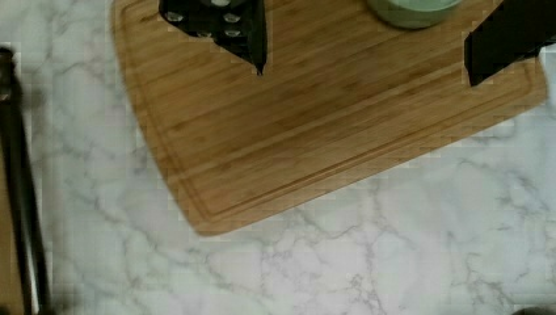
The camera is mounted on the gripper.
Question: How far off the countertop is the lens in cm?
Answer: approximately 43.6 centimetres

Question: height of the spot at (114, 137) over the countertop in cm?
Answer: approximately 0.0 centimetres

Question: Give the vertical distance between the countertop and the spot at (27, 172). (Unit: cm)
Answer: approximately 8.4 centimetres

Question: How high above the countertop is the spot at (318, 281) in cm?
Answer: approximately 0.0 centimetres

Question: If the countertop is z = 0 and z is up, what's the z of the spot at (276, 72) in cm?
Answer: approximately 1.5 centimetres

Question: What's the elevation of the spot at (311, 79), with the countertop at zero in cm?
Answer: approximately 1.5 centimetres

